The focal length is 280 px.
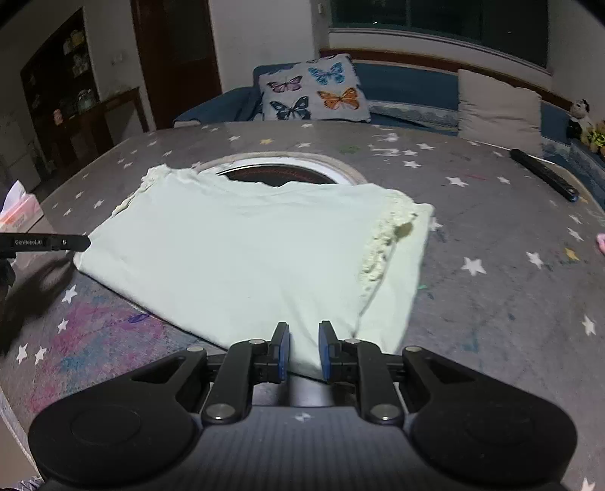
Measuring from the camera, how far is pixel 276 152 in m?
0.42

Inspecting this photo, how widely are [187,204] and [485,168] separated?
435 millimetres

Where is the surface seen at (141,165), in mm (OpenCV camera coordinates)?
(-315, -187, 464)

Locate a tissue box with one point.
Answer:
(19,215)

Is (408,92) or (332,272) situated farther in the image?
(408,92)

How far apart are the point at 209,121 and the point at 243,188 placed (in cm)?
129.5

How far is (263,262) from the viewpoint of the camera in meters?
0.23

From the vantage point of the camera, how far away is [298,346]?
0.16 metres

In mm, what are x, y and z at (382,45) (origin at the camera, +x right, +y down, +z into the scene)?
(663, -1778, 1741)

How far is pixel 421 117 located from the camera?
4.894 feet

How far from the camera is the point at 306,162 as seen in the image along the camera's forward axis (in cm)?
38.8

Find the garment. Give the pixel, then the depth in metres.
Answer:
(246,257), 0.234 metres

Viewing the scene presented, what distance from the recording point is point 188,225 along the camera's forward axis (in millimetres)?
273

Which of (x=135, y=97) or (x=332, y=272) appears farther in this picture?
(x=135, y=97)

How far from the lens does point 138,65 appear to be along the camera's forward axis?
71.77 inches

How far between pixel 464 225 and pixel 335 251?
0.498ft

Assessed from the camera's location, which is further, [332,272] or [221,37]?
[221,37]

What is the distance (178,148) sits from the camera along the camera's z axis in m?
0.50

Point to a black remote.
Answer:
(545, 174)

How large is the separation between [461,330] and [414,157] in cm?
29.9
